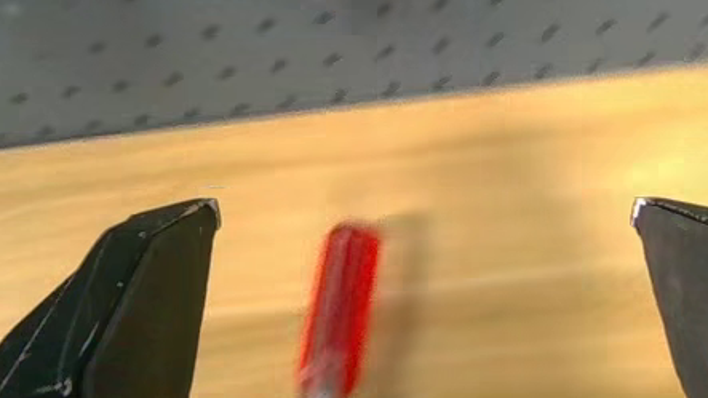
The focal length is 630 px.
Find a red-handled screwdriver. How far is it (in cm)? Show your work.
Position in the image: (331, 339)
Endpoints: (302, 340), (364, 350)
Size in the image = √((364 − 302)² + (350 − 340)²) = 63 px
Actual size ≈ 2.1 cm
Depth = focal length × actual size / size in the image = 630 × 2.1 / 63 = 21.0 cm
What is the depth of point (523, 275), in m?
0.23
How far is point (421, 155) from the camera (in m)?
0.27
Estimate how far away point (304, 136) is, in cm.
28.1
